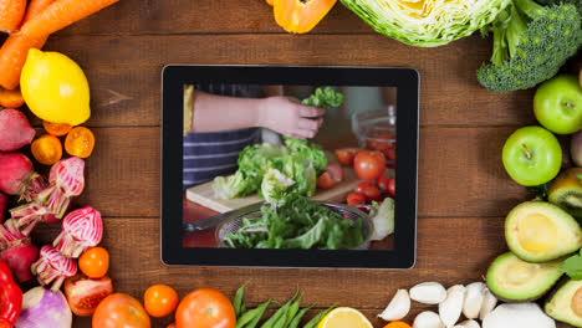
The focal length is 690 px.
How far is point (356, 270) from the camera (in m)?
0.70
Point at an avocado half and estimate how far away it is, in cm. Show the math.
Location: (521, 277)
Edges: (488, 278), (561, 275)
Span in the image = sqrt((561 - 488)^2 + (278 - 275)^2) = 73 px
Real span: about 7.1 cm
Distance from the camera = focal length * real span / span in the image = 690 * 7.1 / 73 = 67.1 cm
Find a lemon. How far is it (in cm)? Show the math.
Location: (55, 88)
Edges: (27, 55), (82, 122)
Span in the image = sqrt((82 - 27)^2 + (122 - 55)^2) = 87 px
Real span: about 8.1 cm
Distance from the camera = focal length * real span / span in the image = 690 * 8.1 / 87 = 64.2 cm
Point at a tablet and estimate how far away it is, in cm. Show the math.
Location: (287, 167)
Edges: (163, 167), (417, 167)
Span in the image = 417 - 163 = 254 px
Real span: about 25.1 cm
Distance from the camera = focal length * real span / span in the image = 690 * 25.1 / 254 = 68.2 cm
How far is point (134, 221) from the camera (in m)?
0.70
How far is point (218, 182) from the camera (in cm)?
67.8
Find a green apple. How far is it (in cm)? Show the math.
Location: (532, 155)
Edges: (512, 133), (551, 179)
Span in the image = sqrt((551 - 512)^2 + (179 - 133)^2) = 60 px
Real span: about 5.6 cm
Distance from the camera = focal length * real span / span in the image = 690 * 5.6 / 60 = 64.4 cm
